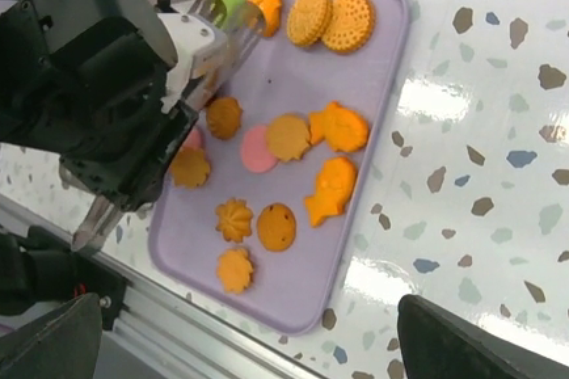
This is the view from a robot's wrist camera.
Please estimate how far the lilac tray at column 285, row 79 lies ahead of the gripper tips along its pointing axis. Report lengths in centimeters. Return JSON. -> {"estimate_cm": 33.2}
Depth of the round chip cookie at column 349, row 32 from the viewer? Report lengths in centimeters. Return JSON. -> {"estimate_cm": 41.8}
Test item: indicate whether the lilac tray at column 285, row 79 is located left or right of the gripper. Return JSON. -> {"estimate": "right"}
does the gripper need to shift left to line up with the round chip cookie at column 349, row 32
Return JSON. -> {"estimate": false}
